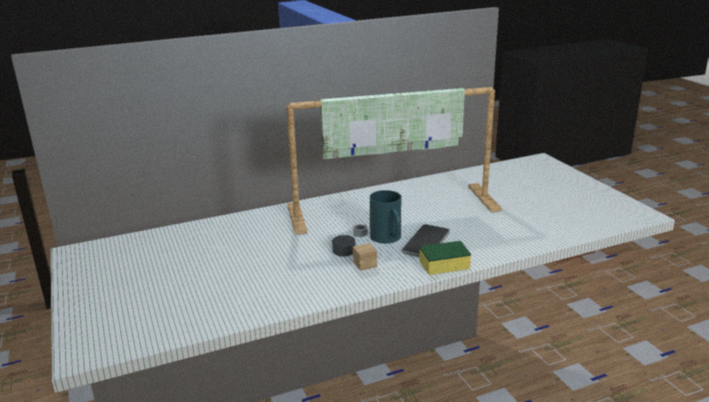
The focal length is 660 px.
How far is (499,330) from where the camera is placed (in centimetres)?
269.3

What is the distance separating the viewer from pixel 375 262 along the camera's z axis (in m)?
1.42

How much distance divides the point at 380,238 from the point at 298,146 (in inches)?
24.08

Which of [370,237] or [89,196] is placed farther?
[89,196]

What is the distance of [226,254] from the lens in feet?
4.91

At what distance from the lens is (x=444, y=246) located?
56.16 inches

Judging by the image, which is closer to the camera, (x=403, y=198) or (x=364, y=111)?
(x=364, y=111)

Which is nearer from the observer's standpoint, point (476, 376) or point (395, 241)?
point (395, 241)

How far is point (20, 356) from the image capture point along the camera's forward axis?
2609 mm

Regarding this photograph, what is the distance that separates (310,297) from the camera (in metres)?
1.33

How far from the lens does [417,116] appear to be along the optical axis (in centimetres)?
158.5

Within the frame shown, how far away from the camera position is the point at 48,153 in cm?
175.0

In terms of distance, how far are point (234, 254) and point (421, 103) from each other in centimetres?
56.3

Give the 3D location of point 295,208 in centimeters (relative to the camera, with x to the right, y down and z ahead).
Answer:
(-14.5, 1.7, 162.3)

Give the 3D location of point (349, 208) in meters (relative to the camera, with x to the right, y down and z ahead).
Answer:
(-0.014, 0.020, 1.695)

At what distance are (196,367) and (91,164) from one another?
0.78 meters

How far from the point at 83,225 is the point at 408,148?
0.95m
